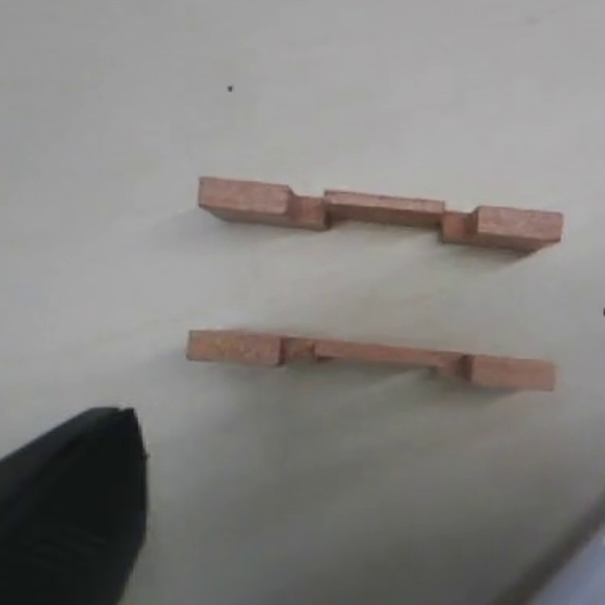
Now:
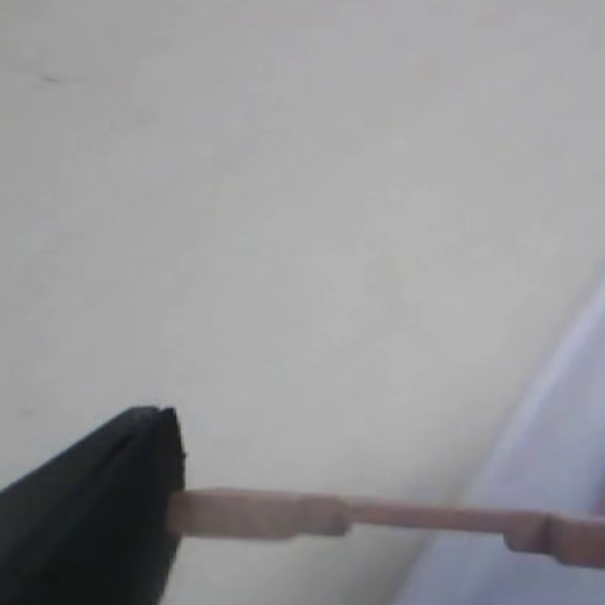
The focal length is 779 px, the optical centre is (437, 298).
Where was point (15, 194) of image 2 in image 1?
out of view
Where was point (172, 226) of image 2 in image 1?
out of view
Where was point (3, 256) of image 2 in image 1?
out of view
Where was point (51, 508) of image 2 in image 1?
on the gripper
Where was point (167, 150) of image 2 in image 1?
out of view
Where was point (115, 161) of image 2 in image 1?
out of view
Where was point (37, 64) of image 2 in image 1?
out of view
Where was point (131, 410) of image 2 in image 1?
on the gripper
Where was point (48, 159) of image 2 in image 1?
out of view
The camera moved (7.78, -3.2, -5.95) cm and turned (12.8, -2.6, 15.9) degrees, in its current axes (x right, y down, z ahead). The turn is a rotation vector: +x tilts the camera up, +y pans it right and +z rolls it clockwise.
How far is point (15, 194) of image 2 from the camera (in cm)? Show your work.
Same point in image 1: out of view, so can't triangulate
Depth ≈ 27.4 cm
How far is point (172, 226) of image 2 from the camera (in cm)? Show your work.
Same point in image 1: out of view, so can't triangulate
Depth ≈ 26.7 cm
